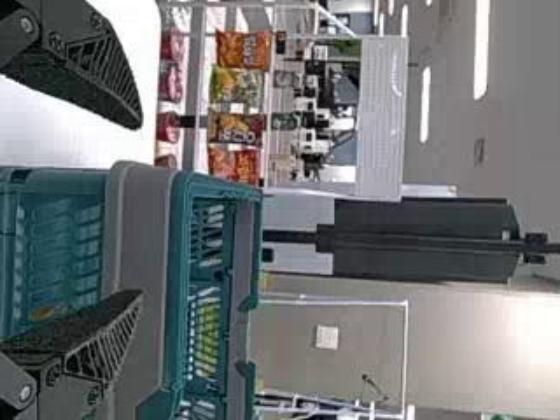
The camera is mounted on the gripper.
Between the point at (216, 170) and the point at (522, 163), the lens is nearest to the point at (216, 170).
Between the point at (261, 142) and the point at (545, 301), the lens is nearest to the point at (261, 142).
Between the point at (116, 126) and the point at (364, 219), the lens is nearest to the point at (116, 126).
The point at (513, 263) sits 1.45 meters from the camera.
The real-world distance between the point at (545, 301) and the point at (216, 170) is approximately 1.91 meters.
